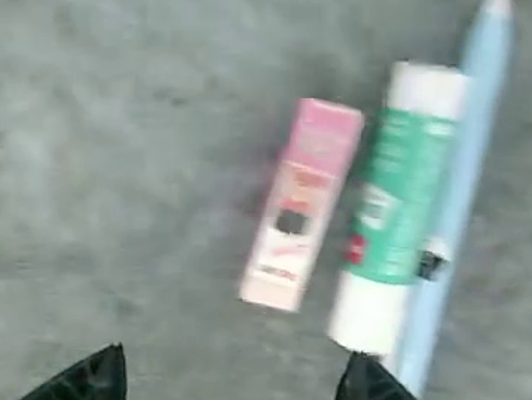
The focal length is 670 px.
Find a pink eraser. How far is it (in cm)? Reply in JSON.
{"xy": [302, 202], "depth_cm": 18.8}
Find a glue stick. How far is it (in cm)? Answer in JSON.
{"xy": [399, 205], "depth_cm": 18.7}
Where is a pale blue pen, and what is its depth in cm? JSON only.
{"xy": [480, 55], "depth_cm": 18.8}
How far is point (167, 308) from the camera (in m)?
0.210
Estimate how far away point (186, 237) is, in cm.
20.4
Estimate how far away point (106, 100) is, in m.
0.192
